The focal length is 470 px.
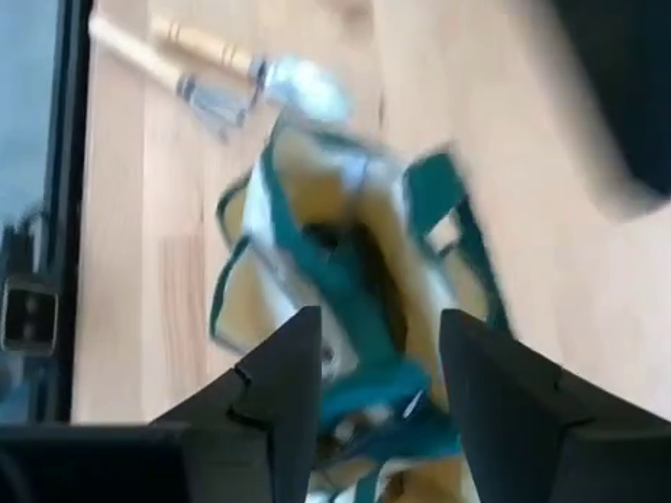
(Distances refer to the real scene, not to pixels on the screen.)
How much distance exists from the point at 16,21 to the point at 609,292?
179.5 cm

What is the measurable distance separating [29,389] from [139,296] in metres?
0.096

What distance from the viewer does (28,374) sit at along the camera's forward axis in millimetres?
325

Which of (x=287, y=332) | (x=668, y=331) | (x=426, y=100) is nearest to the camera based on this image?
(x=287, y=332)

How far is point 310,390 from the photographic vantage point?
8.4cm

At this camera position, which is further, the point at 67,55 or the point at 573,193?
the point at 67,55

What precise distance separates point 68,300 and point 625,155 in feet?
1.182

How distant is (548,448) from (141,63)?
403mm

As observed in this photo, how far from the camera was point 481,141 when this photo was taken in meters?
0.343

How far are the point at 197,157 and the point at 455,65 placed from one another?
0.687 feet

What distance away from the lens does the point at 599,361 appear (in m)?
0.301

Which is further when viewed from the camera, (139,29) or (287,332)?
(139,29)

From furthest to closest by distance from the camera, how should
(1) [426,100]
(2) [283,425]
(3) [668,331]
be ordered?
(1) [426,100]
(3) [668,331]
(2) [283,425]

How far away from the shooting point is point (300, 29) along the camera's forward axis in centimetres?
37.7

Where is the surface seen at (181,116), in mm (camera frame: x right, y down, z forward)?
(-120, -105, 368)

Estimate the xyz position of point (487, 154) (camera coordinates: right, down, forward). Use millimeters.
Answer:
(111, -71, 340)

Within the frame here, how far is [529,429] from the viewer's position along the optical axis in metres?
0.067

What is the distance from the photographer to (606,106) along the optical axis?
0.257ft

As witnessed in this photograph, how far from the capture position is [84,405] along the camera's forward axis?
12.74 inches

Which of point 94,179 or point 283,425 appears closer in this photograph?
point 283,425

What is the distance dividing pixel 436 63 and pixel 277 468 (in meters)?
0.356

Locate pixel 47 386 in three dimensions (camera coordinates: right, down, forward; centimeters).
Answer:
(-19.8, 9.2, 32.5)

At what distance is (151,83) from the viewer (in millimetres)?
378
